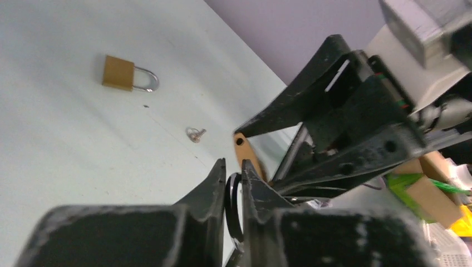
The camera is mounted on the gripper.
> What is the maximum extent of the small brass padlock at <118, 72>? Report lengths in centimetres. Reply in plain English.
I'd put the small brass padlock at <118, 72> at 10 cm.
